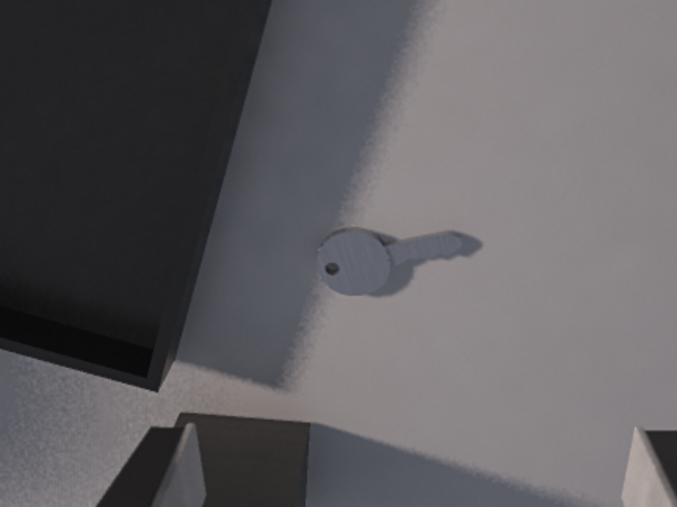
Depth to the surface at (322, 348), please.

approx. 7.7 inches

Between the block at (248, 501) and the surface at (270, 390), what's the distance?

approx. 1.3 inches

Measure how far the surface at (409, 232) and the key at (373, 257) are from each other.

approx. 0.5 inches

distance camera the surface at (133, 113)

approx. 6.4 inches

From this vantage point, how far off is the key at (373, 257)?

approx. 7.0 inches

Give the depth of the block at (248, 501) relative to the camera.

approx. 7.2 inches

